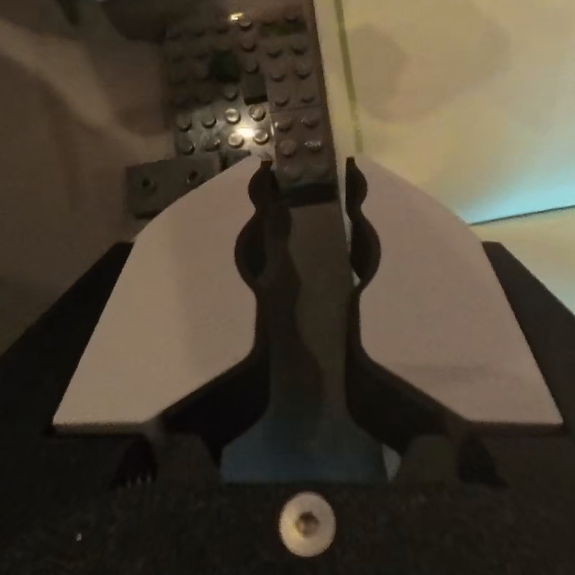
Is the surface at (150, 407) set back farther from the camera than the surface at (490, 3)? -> no
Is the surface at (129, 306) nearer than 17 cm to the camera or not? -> yes
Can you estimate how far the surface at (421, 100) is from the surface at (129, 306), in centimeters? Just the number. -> 10.7
